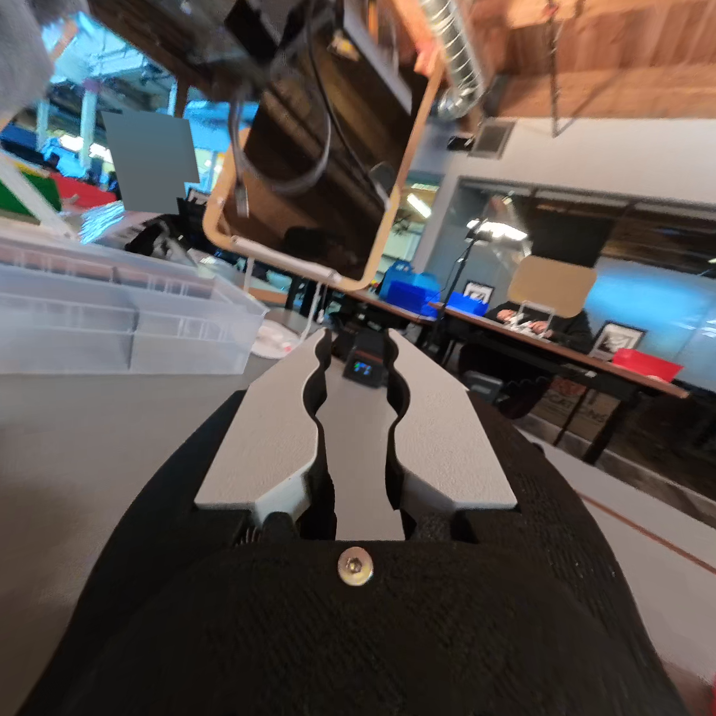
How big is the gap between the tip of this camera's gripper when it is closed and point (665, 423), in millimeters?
4145

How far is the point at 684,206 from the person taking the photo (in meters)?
2.762

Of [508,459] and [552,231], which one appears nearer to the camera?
[508,459]

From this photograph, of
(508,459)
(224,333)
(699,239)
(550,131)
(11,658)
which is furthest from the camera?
(550,131)

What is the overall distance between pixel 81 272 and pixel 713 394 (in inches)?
170.31

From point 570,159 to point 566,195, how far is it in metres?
0.337

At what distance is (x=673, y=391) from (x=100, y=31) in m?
7.923

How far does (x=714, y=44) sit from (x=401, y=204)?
299.3 centimetres

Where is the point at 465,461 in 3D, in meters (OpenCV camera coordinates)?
(0.026, 0.025, 0.072)

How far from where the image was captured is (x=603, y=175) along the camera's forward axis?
3024 mm

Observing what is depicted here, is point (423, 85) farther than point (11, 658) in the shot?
Yes

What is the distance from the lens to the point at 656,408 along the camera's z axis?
2.961 m

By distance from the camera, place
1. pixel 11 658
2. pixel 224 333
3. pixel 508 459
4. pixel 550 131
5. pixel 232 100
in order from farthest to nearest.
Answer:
pixel 550 131
pixel 232 100
pixel 224 333
pixel 11 658
pixel 508 459

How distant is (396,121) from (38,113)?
697.3cm

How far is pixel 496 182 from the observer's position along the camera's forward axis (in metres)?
3.613

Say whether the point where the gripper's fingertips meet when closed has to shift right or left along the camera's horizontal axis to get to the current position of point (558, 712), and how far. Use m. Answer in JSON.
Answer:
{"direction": "right", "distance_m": 0.025}

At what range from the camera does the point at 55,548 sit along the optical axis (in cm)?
16.2

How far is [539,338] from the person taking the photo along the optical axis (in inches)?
60.37

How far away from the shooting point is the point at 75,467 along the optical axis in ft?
0.691

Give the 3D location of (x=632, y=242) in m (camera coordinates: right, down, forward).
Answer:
(2.752, -1.162, 3.014)

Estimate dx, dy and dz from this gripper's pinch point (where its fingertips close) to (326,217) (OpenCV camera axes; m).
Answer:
(-0.060, -0.259, 0.428)

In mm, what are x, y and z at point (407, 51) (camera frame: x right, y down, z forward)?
(466, -2865, 2809)

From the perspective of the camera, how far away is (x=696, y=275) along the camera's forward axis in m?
2.776

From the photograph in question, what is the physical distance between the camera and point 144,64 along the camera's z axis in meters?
4.826

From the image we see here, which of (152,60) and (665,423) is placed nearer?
(665,423)

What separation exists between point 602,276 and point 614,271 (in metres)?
0.104

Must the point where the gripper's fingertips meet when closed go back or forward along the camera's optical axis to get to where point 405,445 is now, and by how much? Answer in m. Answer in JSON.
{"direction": "back", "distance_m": 0.077}
